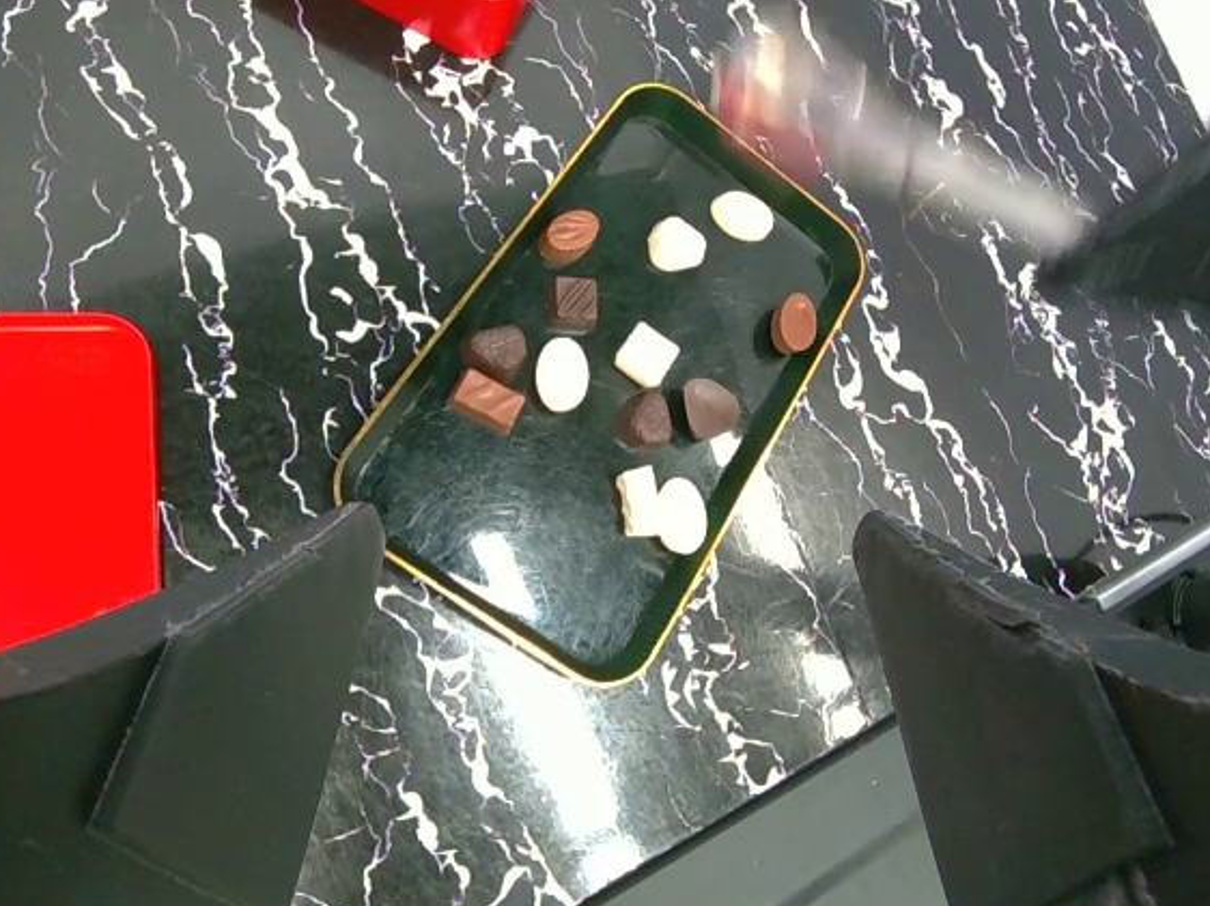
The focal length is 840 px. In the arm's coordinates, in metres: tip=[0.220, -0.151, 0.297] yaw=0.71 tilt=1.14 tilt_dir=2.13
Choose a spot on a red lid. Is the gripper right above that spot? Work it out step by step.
Red lid: pixel (46, 392)
Spot straight below the gripper: (430, 594)
Error right in the picture ≈ -0.178 m
Error up in the picture ≈ 0.083 m
Picture right, in the arm's axes = (cos(yaw), sin(yaw)) = (cos(0.71), sin(0.71)) = (0.758, 0.652)
Picture up, in the arm's axes = (-sin(yaw), cos(yaw)) = (-0.652, 0.758)
Move = error right × picture right + error up × picture up = -0.178 × (0.758, 0.652) + 0.083 × (-0.652, 0.758) = (-0.189, -0.053) m
Goal = tip + move = (0.220, -0.151) + (-0.189, -0.053) = (0.031, -0.204) m
Distance to move = √((-0.189)² + (-0.053)²) = 0.196 m
Lined up (within 0.02 m)? 0.196 ≥ 0.02, so no
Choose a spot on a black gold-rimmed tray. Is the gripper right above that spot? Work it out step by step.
Black gold-rimmed tray: pixel (504, 521)
Spot straight below the gripper: (430, 594)
Error right in the picture ≈ 0.034 m
Error up in the picture ≈ 0.038 m
Picture right, in the arm's axes = (cos(yaw), sin(yaw)) = (cos(0.71), sin(0.71)) = (0.758, 0.652)
Picture up, in the arm's axes = (-sin(yaw), cos(yaw)) = (-0.652, 0.758)
Move = error right × picture right + error up × picture up = 0.034 × (0.758, 0.652) + 0.038 × (-0.652, 0.758) = (0.001, 0.051) m
Goal = tip + move = (0.220, -0.151) + (0.001, 0.051) = (0.221, -0.100) m
Distance to move = √(0.001² + 0.051²) = 0.051 m
Lined up (within 0.02 m)? 0.051 ≥ 0.02, so no
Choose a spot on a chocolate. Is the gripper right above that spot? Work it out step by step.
Chocolate: pixel (709, 407)
Spot straight below the gripper: (430, 594)
Error right in the picture ≈ 0.139 m
Error up in the picture ≈ 0.103 m
Picture right, in the arm's axes = (cos(yaw), sin(yaw)) = (cos(0.71), sin(0.71)) = (0.758, 0.652)
Picture up, in the arm's axes = (-sin(yaw), cos(yaw)) = (-0.652, 0.758)
Move = error right × picture right + error up × picture up = 0.139 × (0.758, 0.652) + 0.103 × (-0.652, 0.758) = (0.038, 0.169) m
Goal = tip + move = (0.220, -0.151) + (0.038, 0.169) = (0.258, 0.018) m
Distance to move = √(0.038² + 0.169²) = 0.173 m
Lined up (within 0.02 m)? 0.173 ≥ 0.02, so no
